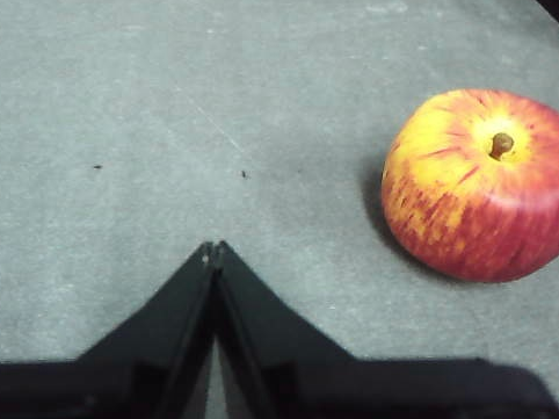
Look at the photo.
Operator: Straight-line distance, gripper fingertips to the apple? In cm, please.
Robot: 10.5 cm
